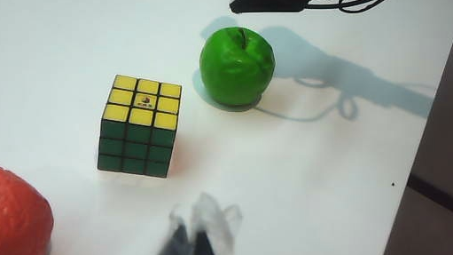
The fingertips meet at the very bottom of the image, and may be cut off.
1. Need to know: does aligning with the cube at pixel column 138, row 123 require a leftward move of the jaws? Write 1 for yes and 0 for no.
1
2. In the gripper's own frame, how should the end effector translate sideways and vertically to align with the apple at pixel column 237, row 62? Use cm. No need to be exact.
Right: 2cm, down: 9cm.
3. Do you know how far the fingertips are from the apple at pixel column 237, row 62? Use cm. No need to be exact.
30cm.
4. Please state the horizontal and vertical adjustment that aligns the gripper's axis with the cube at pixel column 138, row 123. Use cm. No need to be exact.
Left: 6cm, down: 10cm.
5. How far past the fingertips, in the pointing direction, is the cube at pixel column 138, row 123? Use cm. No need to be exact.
19cm.
